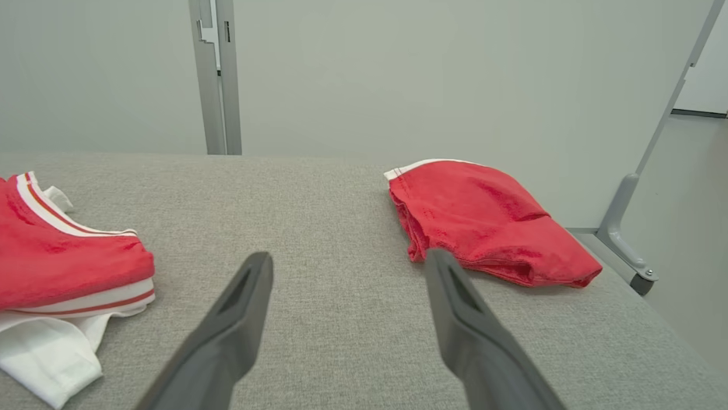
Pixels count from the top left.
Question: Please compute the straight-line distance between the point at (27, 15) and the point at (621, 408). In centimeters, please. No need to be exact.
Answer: 98 centimeters

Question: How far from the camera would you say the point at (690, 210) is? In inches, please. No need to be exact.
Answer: 76 inches

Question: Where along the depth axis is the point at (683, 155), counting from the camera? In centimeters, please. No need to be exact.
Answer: 262 centimeters

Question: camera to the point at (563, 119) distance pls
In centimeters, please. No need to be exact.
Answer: 91 centimeters

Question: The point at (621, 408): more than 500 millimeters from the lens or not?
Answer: No

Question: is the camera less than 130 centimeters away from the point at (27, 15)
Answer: Yes

